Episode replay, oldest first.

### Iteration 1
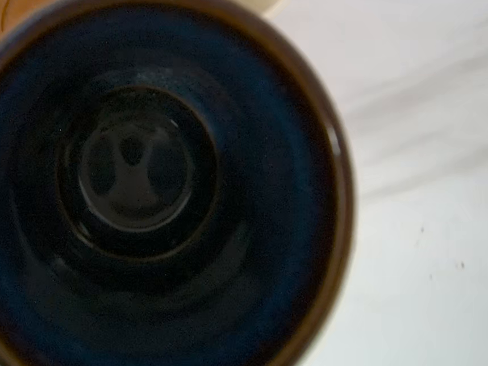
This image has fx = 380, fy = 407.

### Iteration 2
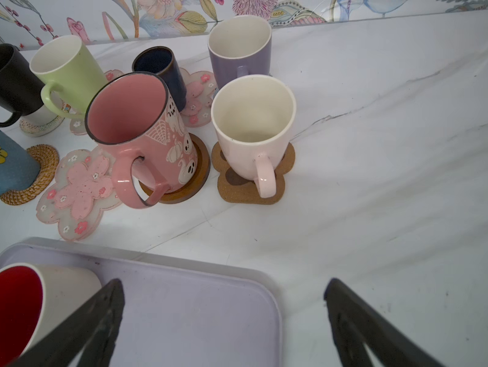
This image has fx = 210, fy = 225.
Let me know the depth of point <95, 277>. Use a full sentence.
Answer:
The photo places point <95, 277> at a depth of 24.1 centimeters.
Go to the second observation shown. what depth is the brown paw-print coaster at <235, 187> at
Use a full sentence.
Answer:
The distance between the lens and the brown paw-print coaster at <235, 187> is 27.8 centimeters.
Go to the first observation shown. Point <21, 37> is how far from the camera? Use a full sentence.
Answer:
The distance from the camera to point <21, 37> is 5.4 centimeters.
